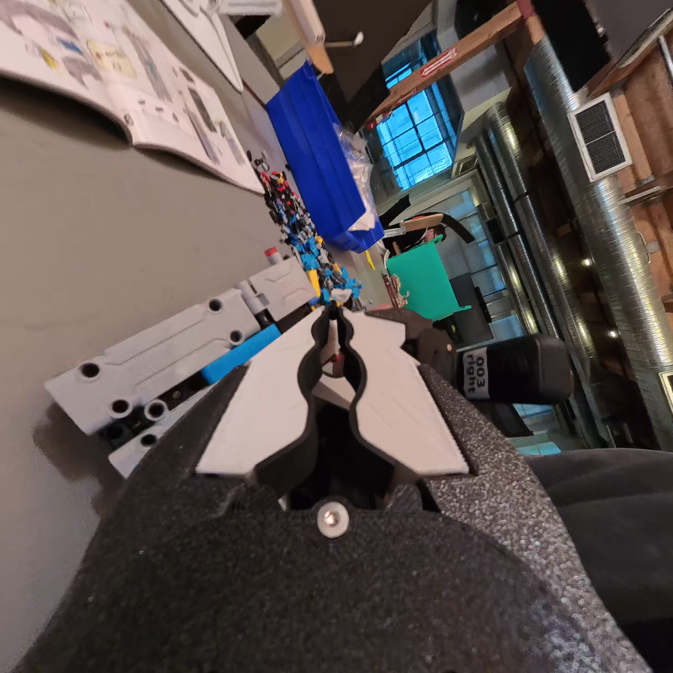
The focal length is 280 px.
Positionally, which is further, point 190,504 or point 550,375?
point 550,375

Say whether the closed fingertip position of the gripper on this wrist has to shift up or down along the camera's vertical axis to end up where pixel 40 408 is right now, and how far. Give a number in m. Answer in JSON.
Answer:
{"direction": "down", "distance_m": 0.042}

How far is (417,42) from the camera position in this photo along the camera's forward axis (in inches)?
185.20

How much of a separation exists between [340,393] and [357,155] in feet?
1.959

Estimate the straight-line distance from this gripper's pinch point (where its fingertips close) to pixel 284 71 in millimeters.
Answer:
5449

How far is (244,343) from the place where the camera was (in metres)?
0.129

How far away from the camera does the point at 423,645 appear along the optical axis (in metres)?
0.038

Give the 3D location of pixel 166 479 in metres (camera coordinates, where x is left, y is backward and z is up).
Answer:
(0.037, -0.062, -0.031)

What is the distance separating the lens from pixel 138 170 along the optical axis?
0.194 m

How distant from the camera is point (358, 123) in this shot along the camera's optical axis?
1.645 metres

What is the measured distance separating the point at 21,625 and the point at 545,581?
145mm

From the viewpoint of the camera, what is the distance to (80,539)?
0.344 feet

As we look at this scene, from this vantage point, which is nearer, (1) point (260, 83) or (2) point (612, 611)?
(2) point (612, 611)

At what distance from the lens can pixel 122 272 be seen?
0.157m

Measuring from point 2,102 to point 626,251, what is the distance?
4107 mm

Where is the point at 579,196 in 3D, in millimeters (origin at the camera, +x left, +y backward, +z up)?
(-2591, -3013, 1498)

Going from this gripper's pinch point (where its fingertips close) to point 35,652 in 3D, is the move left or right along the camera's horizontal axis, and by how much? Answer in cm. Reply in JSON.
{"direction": "left", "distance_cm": 4.3}

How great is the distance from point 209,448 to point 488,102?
6601 mm

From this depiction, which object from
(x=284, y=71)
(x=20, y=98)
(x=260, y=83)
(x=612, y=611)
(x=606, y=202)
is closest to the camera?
(x=20, y=98)

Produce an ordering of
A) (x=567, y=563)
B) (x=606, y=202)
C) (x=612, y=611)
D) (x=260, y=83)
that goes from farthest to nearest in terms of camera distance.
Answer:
(x=606, y=202) → (x=260, y=83) → (x=612, y=611) → (x=567, y=563)

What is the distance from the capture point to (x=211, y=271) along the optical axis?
0.740ft

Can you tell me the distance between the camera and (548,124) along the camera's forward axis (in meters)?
3.028

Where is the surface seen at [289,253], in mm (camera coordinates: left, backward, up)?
(63, -378, 111)

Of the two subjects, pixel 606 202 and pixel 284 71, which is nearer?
pixel 606 202

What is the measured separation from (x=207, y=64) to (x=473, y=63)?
6.278m

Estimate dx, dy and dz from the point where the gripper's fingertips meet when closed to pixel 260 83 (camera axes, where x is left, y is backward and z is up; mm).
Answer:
(146, -392, 474)

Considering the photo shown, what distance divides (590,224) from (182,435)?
420.8 cm
